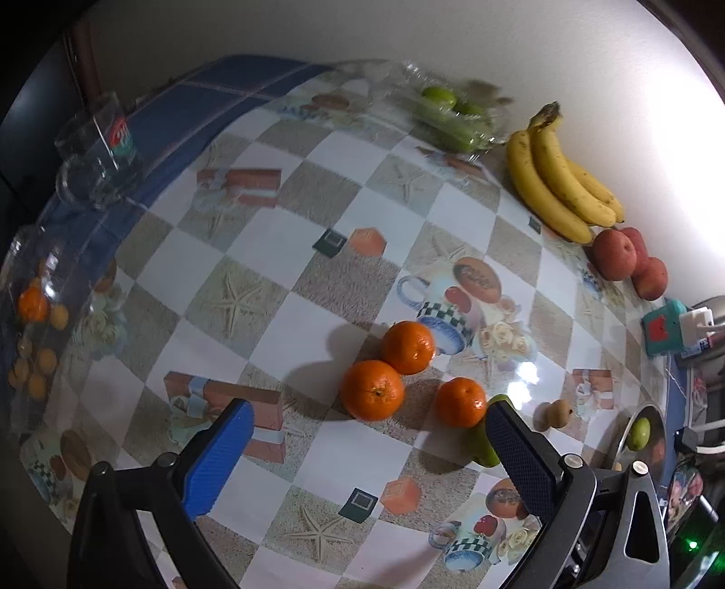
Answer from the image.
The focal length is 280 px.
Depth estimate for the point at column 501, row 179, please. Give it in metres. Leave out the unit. 0.29
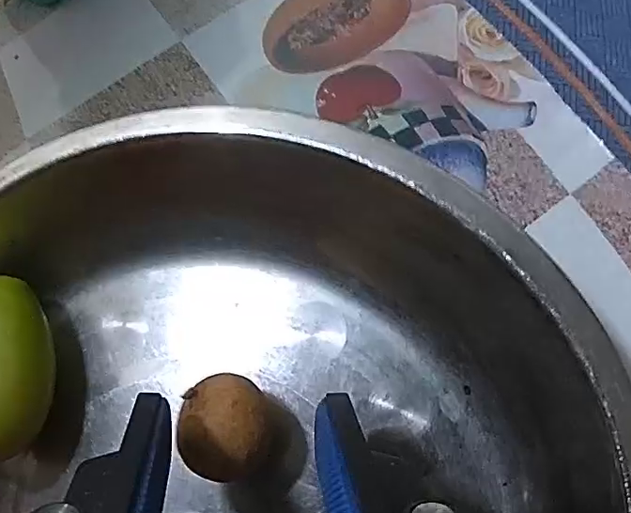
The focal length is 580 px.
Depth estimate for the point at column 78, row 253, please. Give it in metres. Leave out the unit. 0.16
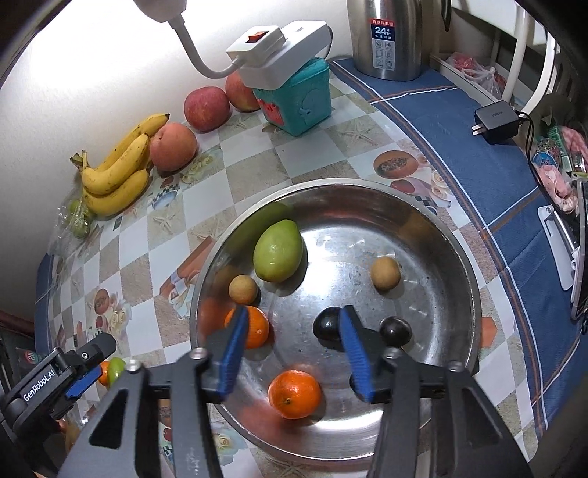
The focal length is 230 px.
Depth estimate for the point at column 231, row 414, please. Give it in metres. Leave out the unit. 0.14
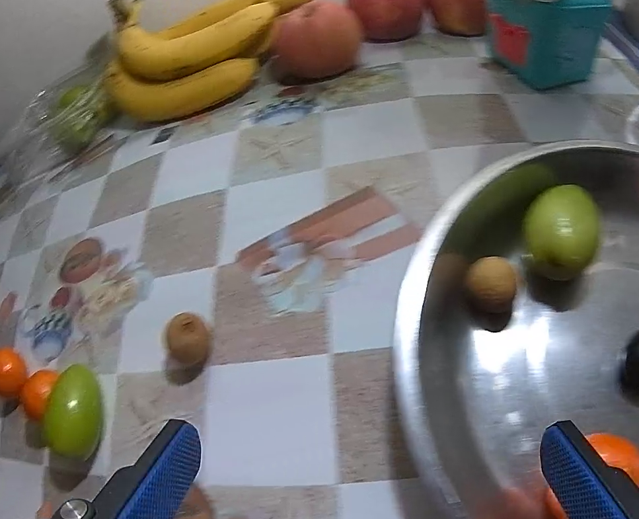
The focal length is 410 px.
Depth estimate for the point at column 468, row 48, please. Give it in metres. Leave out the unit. 0.30
